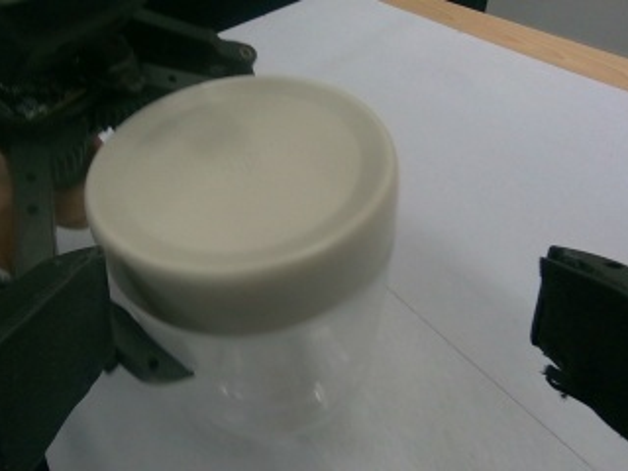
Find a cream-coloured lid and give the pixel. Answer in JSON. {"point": [246, 197]}
